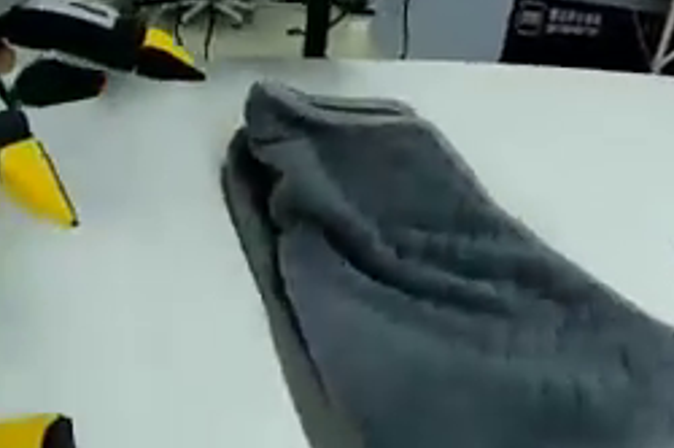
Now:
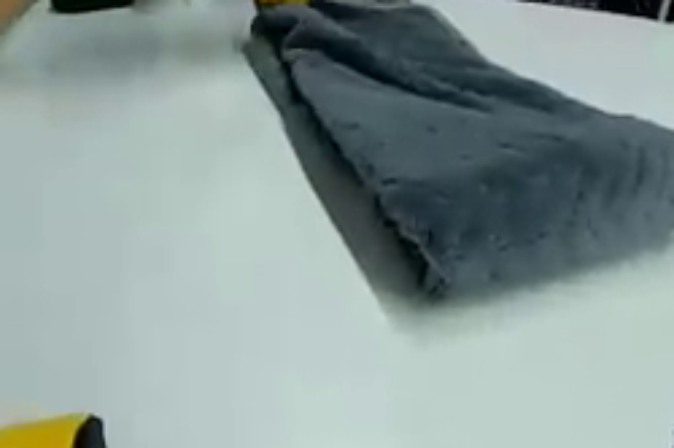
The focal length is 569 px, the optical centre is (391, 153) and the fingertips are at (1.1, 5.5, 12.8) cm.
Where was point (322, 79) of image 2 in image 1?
[311, 281]
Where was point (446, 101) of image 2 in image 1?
[450, 305]
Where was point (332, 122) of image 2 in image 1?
[321, 360]
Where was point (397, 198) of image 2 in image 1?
out of view
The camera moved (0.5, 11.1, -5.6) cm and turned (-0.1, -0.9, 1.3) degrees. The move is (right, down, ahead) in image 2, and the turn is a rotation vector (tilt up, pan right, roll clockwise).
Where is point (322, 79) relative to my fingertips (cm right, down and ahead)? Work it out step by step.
In image 1: (311, 281)
Lens distortion: small
Corrected for the turn = (311, 281) rotated by (0.1, 0.9, -1.3) degrees = (323, 281)
Shift in y = 281 - 79 = 202 px
Pixels from centre = 281 - 153 = 128 px
Depth = (focal length · move down - pixels from centre · move ahead) / shift = (569 · 11.1 - 128 · (-5.6)) / 202 = (6315.9 - (-716.8)) / 202 = 7032.7 / 202 = 34.8 cm
Right of the camera = (x - centre x) · depth / focal length = (322 - 391) · 34.8 / 569 = -4.2 cm
Down from the camera = (y - centre y) · depth / focal length = (79 - 153) · 34.8 / 569 = -4.5 cm
Offset = (right, down, depth) - fingertips = (-4.2, -4.5, 34.8) - (1.1, 5.5, 12.8) = (-5.3, -10.0, 22.0) cm
Between the fingers? no
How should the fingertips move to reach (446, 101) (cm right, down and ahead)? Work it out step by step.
In image 1: (450, 305)
Lens distortion: small
Corrected for the turn = (450, 305) rotated by (0.1, 0.9, -1.3) degrees = (462, 303)
Shift in y = 303 - 101 = 202 px
Pixels from centre = 303 - 153 = 150 px
Depth = (focal length · move down - pixels from centre · move ahead) / shift = (569 · 11.1 - 150 · (-5.6)) / 202 = (6315.9 - (-840)) / 202 = 7155.9 / 202 = 35.4 cm
Right of the camera = (x - centre x) · depth / focal length = (446 - 391) · 35.4 / 569 = 3.4 cm
Down from the camera = (y - centre y) · depth / focal length = (101 - 153) · 35.4 / 569 = -3.2 cm
Offset = (right, down, depth) - fingertips = (3.4, -3.2, 35.4) - (1.1, 5.5, 12.8) = (2.3, -8.7, 22.6) cm
Between the fingers? no
